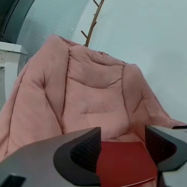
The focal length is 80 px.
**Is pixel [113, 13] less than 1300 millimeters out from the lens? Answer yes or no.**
Yes

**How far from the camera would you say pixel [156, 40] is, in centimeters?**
40.0 centimeters

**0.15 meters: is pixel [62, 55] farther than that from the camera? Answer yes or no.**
Yes

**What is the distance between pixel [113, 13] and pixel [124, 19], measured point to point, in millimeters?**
253 millimeters

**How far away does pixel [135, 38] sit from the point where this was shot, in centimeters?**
53.5 centimeters

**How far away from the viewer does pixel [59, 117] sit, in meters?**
0.312 meters

